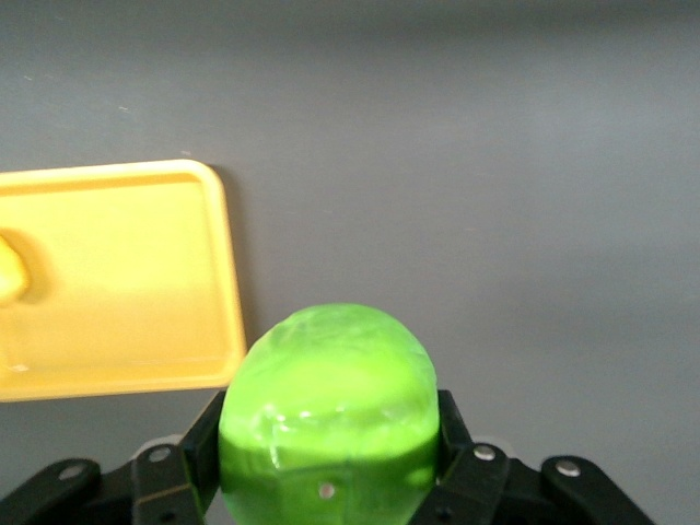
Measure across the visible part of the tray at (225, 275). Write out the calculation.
Physical size ~ 26.9 cm
Opposite edges: (109, 165), (124, 392)
Size in pixels = sqrt((124 - 109)**2 + (392 - 165)**2) = 227 px
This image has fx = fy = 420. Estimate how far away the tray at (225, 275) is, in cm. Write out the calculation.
Distance = focal length * physical size / size in pixels = 420 * 26.9 / 227 = 49.8 cm
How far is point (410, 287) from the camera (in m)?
0.51
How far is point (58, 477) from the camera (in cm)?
10.1
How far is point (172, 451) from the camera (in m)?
0.11
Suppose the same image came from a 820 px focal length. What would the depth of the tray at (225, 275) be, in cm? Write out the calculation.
Distance = focal length * physical size / size in pixels = 820 * 26.9 / 227 = 97.2 cm
